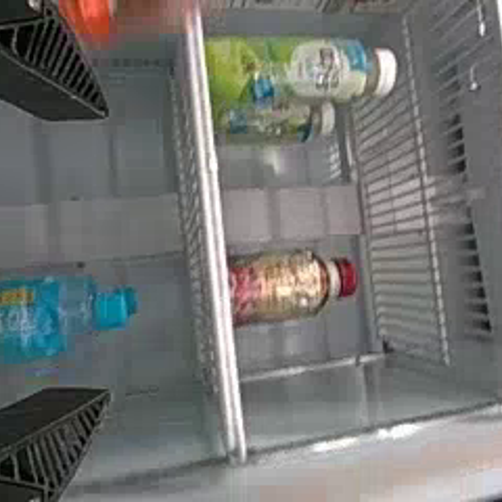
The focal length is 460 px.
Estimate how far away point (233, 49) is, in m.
0.37
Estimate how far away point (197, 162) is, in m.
0.33
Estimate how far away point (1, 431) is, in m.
0.12
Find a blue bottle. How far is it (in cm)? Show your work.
Pixel: (13, 321)
Opposite edges: (8, 280), (18, 361)
Apparent size = √((18 - 8)² + (361 - 280)²) = 82 px
Physical size ≈ 6.2 cm
Distance = focal length × physical size / apparent size = 460 × 6.2 / 82 = 34.8 cm
